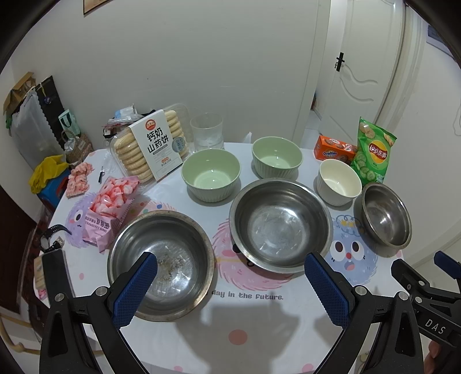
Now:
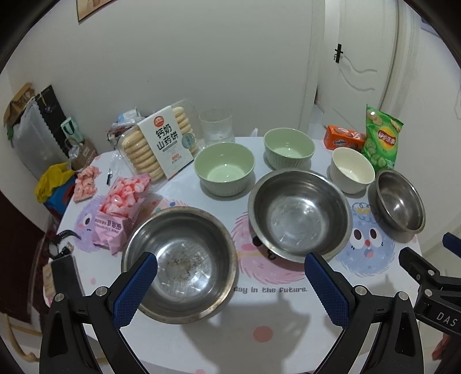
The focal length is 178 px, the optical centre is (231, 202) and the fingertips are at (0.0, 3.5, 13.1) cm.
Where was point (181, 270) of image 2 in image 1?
[163, 271]
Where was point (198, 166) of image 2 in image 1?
[185, 172]
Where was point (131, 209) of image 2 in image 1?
[119, 209]
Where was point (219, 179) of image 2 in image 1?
[205, 185]
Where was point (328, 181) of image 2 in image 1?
[312, 192]
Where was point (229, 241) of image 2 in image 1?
[209, 248]
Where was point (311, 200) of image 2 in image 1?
[293, 210]
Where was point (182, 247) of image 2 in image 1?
[166, 249]
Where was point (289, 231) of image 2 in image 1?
[270, 240]
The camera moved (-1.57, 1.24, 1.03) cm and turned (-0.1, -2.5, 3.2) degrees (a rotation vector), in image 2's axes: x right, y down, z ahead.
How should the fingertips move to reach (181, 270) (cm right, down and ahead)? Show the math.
In image 1: (163, 271)
Lens distortion: too large to triangulate
Depth by eye ≈ 27.6 cm
Right of the camera ≈ -8.5 cm
Down from the camera ≈ 11.5 cm
From the fingertips = (right, down, depth) - fingertips = (-8.5, 11.5, 27.6) - (0.0, 3.5, 13.1) = (-8.5, 8.0, 14.5) cm
Would the fingertips close on that exact spot? no
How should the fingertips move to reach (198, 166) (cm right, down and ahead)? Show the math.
In image 1: (185, 172)
Lens distortion: small
Without the rotation = (185, 172) rotated by (0.1, 2.5, -3.2) degrees = (192, 174)
Parallax in y = 174 - 166 = 8 px, too small to triangulate
Depth by eye ≈ 34.7 cm
Right of the camera ≈ -6.6 cm
Down from the camera ≈ -7.1 cm
From the fingertips = (right, down, depth) - fingertips = (-6.6, -7.1, 34.7) - (0.0, 3.5, 13.1) = (-6.6, -10.6, 21.6) cm
Would the fingertips close on that exact spot? no
